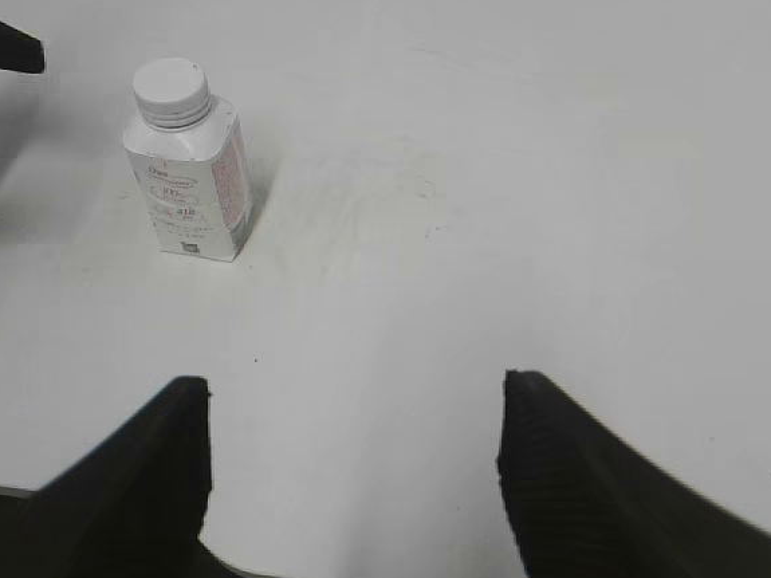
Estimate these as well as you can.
A gripper closing on the bottle at <193, 168> needs an opening of about 64 mm.
The real-world length of the bottle at <193, 168> comes to approximately 125 mm.
